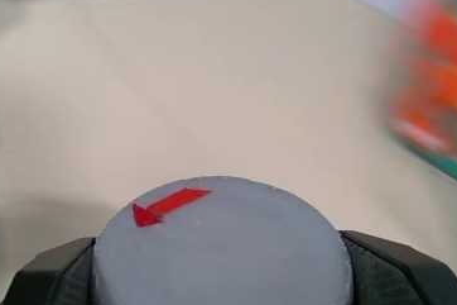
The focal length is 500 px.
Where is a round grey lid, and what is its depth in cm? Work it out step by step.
Position in the image: (221, 285)
Edge pixels: (94, 287), (351, 287)
Size in the image = 351 - 94 = 257 px
True size ≈ 4.6 cm
Distance = focal length × true size / size in the image = 500 × 4.6 / 257 = 8.9 cm
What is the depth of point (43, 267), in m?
0.081
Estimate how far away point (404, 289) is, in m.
0.074
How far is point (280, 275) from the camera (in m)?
0.091
